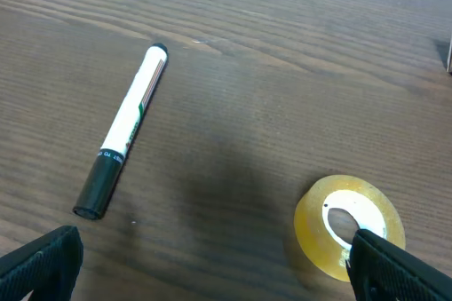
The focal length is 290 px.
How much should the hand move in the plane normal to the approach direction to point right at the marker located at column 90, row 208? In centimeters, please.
6.5 to the left and 2.8 down

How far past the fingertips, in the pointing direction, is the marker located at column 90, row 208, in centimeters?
5.2

